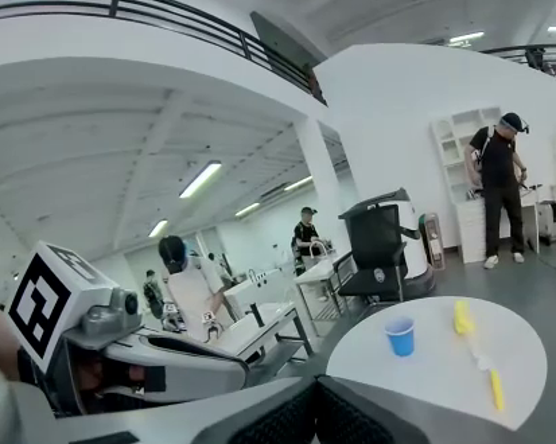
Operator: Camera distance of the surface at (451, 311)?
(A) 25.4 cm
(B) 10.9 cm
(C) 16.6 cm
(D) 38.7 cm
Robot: D
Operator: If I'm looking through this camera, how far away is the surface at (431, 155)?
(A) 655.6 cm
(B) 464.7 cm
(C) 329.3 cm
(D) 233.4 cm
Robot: D
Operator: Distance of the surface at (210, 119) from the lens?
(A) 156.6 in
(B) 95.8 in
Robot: B
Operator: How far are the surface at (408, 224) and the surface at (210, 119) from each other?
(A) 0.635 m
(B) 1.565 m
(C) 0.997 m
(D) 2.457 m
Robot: D
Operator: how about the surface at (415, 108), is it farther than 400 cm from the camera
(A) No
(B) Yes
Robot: A
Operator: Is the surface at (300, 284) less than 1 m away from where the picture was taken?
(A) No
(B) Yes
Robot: A
